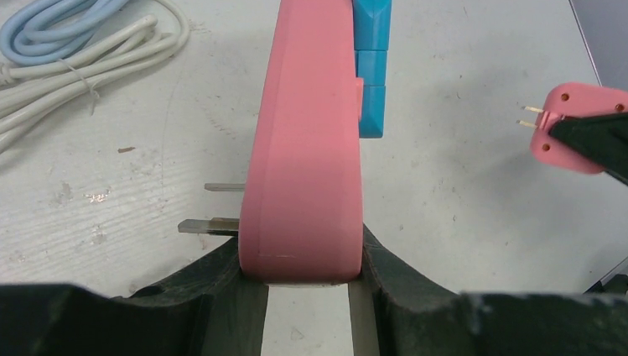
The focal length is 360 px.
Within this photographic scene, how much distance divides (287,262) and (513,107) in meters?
0.507

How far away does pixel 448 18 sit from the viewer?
0.472 meters

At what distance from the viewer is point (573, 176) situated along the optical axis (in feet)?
1.729

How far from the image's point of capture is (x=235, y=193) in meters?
0.325

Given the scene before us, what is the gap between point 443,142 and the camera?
43.4 centimetres

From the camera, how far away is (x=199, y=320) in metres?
0.065

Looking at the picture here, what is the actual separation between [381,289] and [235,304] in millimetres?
37

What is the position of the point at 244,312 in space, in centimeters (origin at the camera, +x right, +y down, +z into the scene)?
(-1.9, 3.7, 9.8)

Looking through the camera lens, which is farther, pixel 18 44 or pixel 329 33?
pixel 18 44

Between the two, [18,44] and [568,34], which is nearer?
[18,44]

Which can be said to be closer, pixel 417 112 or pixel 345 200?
pixel 345 200

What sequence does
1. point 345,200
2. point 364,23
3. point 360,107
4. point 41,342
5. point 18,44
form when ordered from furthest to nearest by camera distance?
point 18,44 → point 364,23 → point 360,107 → point 345,200 → point 41,342

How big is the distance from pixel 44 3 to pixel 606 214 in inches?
28.88

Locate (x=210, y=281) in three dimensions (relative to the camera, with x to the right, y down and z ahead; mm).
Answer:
(-23, 23, 82)

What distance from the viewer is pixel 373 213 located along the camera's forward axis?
0.379 meters

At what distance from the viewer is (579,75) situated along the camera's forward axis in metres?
0.577

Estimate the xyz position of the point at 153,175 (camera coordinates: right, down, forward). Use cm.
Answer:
(-13.2, -0.2, 30.1)

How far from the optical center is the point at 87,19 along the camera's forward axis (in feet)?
0.876

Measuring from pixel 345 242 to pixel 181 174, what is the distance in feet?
0.813

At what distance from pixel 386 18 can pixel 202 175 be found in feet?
0.724

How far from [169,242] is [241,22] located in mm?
217

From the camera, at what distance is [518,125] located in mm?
495

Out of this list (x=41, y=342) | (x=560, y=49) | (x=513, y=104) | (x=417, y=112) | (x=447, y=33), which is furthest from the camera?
(x=560, y=49)
